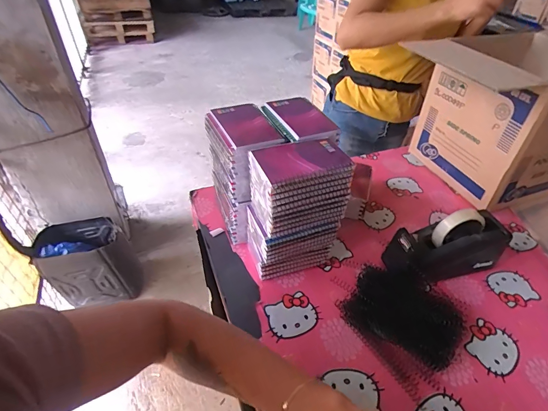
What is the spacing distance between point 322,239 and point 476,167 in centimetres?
44.1

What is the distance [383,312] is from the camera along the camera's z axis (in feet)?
1.716

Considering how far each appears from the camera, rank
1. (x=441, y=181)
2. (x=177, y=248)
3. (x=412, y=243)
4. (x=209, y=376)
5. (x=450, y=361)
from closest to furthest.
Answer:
(x=209, y=376)
(x=450, y=361)
(x=412, y=243)
(x=441, y=181)
(x=177, y=248)

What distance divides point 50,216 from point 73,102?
514mm

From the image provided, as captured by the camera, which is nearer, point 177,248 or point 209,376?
point 209,376

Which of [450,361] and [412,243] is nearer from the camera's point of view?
[450,361]

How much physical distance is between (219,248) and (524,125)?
0.630 metres

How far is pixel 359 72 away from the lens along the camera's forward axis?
1.030m

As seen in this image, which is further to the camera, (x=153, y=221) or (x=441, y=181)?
(x=153, y=221)

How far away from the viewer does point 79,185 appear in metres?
1.446

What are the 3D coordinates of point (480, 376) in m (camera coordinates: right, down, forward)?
(0.303, 0.249, 0.474)

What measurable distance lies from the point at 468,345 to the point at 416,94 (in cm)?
79.3

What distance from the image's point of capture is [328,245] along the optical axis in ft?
1.927

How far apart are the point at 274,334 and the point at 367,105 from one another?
0.770m

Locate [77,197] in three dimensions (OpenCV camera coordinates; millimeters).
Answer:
(-821, -32, 1473)

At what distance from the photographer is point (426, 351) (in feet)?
1.584

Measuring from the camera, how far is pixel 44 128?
126.8 centimetres

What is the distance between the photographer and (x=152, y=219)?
6.930ft

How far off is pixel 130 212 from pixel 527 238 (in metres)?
1.996

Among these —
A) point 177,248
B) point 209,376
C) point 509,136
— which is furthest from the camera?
point 177,248

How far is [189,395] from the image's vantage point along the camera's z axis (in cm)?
129.8

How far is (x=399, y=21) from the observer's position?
2.538 ft

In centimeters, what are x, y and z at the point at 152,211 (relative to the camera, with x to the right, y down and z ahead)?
(-74.2, 3.6, 212.8)
